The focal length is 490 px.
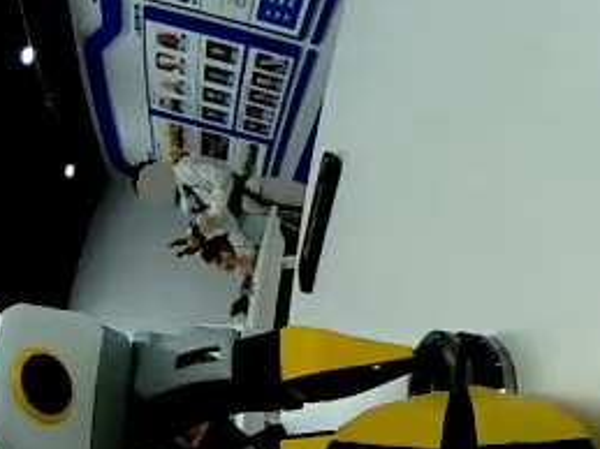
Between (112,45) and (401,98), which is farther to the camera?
(112,45)

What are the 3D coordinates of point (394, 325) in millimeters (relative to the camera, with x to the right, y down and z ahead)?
(46, 52, 244)

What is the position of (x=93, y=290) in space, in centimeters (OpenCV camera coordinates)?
(-191.5, 62.4, 420.0)

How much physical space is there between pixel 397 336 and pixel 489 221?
0.313 ft

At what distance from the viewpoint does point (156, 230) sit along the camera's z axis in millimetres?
4383

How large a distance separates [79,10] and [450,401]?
337.0cm

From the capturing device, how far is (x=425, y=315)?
0.206 m

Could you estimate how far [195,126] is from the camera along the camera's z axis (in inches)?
141.21

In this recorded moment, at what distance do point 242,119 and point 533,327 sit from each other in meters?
3.408

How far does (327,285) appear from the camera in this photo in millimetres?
464

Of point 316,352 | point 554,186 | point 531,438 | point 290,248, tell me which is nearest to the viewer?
point 531,438

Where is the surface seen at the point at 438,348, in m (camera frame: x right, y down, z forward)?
(0.040, 0.038, 0.141)

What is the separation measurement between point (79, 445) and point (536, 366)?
0.163m

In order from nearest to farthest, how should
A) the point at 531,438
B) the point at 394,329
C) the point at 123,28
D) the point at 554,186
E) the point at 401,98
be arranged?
the point at 531,438
the point at 554,186
the point at 394,329
the point at 401,98
the point at 123,28

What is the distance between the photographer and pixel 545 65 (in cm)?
14.1

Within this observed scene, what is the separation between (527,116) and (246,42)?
2857 mm

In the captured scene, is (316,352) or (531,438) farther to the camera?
(316,352)

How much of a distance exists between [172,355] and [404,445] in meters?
0.139

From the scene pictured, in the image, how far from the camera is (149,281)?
4.237 metres

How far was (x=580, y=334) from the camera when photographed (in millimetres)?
102

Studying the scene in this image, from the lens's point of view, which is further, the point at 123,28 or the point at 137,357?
the point at 123,28

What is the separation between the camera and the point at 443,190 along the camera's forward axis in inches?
8.45

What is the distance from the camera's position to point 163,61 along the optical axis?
10.006ft
